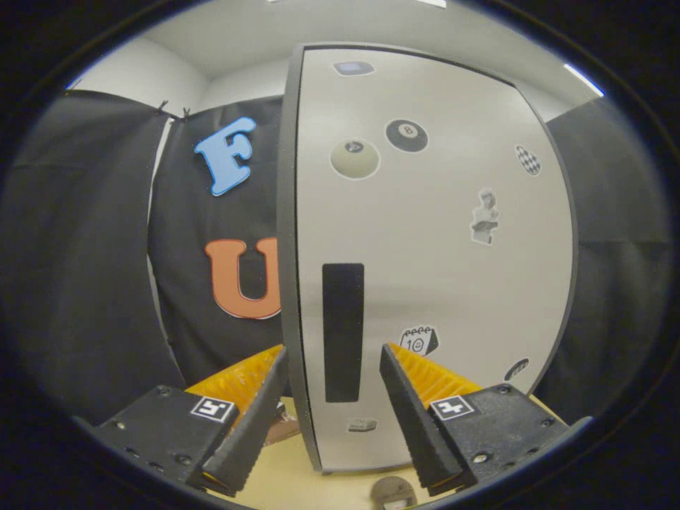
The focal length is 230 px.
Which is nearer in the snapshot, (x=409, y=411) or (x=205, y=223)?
(x=409, y=411)

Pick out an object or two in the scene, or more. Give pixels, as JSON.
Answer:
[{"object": "dark handle", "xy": [342, 332]}, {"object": "pale cabinet door", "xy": [434, 283]}, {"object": "light wooden tabletop", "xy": [293, 474]}]

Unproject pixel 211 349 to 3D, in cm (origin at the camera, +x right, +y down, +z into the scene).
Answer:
(-44.5, 38.0, 63.8)

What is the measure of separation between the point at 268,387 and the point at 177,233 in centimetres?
80.5

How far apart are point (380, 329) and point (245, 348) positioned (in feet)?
2.107

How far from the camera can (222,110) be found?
27.04 inches

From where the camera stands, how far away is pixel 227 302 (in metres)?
0.639

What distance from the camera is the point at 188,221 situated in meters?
0.665

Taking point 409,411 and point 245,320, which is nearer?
point 409,411

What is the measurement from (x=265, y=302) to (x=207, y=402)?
605mm

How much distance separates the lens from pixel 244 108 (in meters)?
0.694

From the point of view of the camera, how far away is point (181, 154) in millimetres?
684

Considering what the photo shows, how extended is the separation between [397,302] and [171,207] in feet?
2.884

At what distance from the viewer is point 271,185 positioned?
0.644m

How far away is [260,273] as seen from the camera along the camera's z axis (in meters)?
0.632

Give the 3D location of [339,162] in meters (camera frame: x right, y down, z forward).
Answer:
(0.000, -0.083, 0.166)

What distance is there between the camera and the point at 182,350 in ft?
2.105
